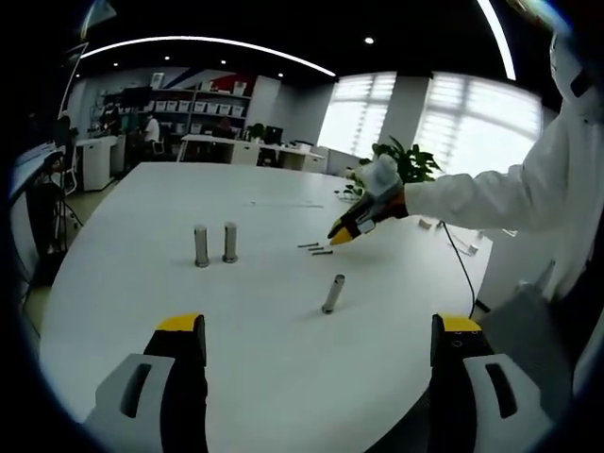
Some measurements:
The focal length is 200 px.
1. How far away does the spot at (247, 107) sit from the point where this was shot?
Around 4.317 meters
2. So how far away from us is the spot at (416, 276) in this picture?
Around 0.431 meters
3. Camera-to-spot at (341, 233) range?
Around 0.401 meters
